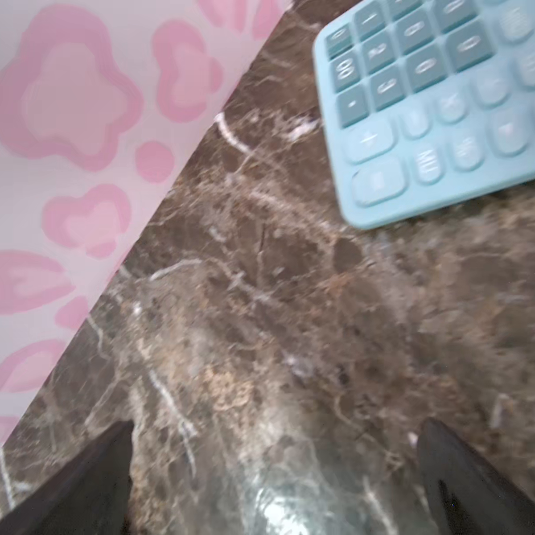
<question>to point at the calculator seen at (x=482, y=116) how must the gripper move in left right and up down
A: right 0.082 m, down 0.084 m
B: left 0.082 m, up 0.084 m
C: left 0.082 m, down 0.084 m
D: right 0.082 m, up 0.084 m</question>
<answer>D</answer>
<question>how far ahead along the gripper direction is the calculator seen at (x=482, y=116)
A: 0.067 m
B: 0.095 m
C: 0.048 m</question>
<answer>A</answer>
